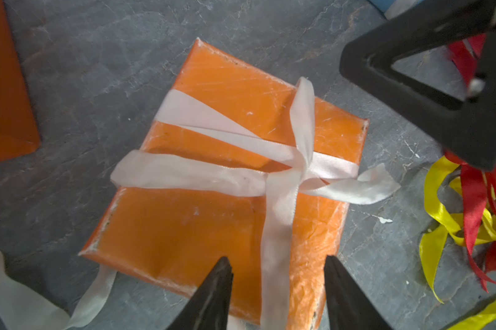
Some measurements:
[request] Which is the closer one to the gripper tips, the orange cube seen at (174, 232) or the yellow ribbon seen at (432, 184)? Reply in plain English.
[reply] The answer is the orange cube.
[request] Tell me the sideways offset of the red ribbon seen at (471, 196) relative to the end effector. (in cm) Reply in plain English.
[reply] 21 centimeters right, roughly.
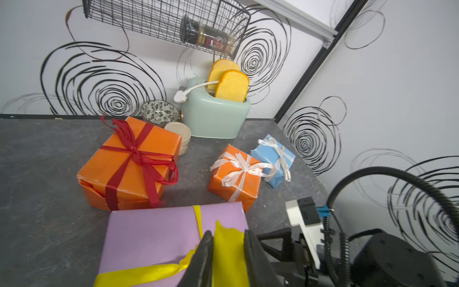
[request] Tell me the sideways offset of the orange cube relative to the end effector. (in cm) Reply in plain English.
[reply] 6 centimeters right, roughly.
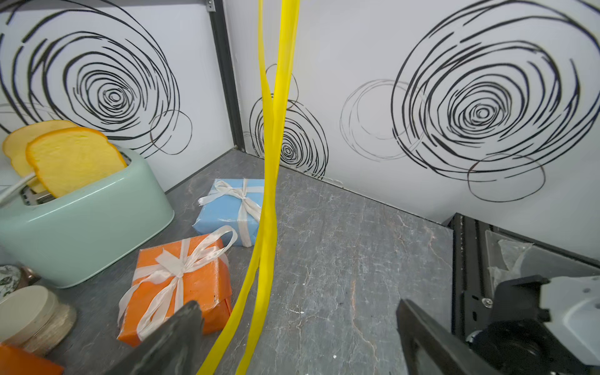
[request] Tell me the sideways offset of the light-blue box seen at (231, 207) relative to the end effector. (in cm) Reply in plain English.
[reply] 14 centimeters left, roughly.
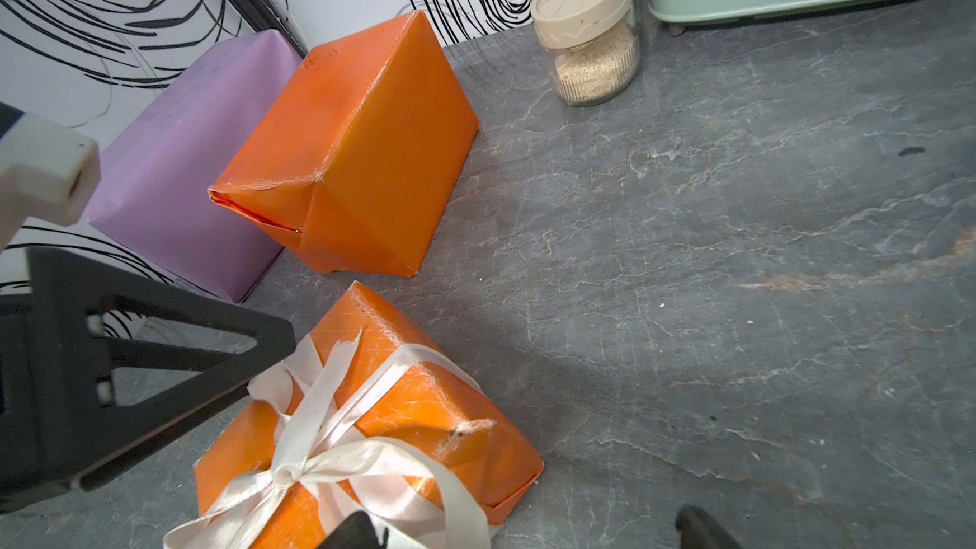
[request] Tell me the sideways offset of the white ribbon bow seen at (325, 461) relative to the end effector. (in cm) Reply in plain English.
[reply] 9 centimeters left, roughly.
